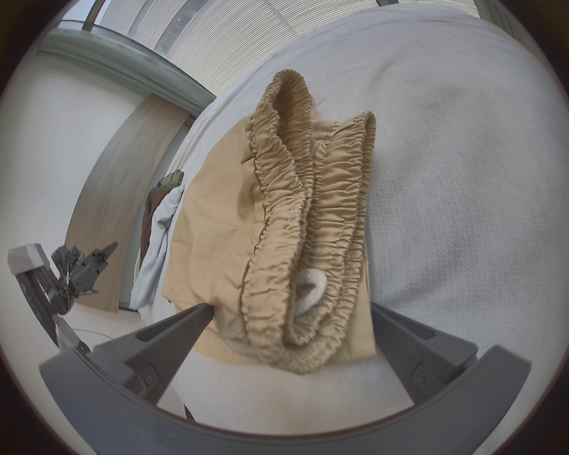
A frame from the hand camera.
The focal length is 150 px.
From where this photo was taken, how far away is the spot at (154, 211)?
Options: 63 cm | 39 cm | 25 cm | 15 cm

39 cm

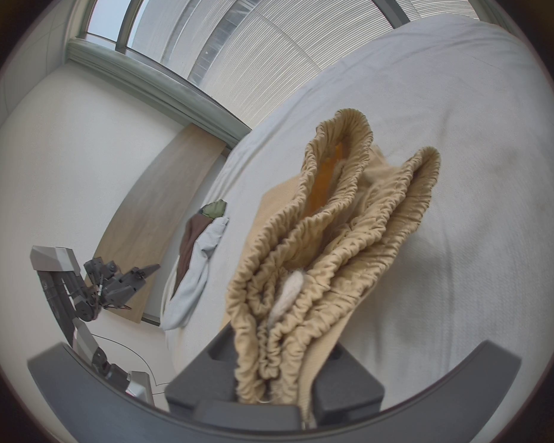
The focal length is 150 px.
From where this photo was taken, how far away is the spot at (241, 121)?
Options: 53 cm | 116 cm

116 cm

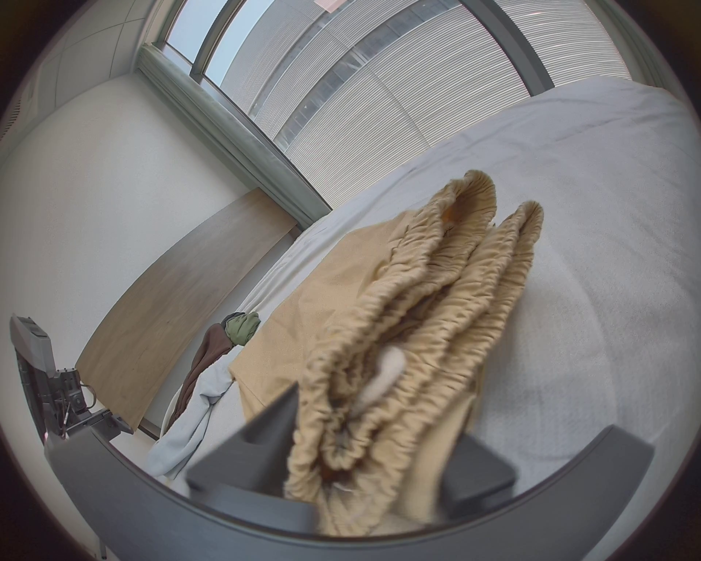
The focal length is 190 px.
From where this photo was taken, how far away is the spot at (318, 128)?
Options: 761 cm | 186 cm | 92 cm | 376 cm

92 cm

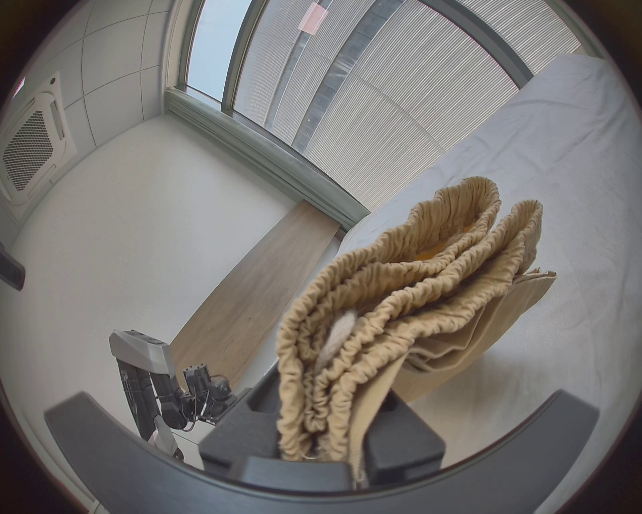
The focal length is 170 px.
From where this photo was taken, how far away is the spot at (193, 126)?
Options: 79 cm | 301 cm | 193 cm | 123 cm

123 cm

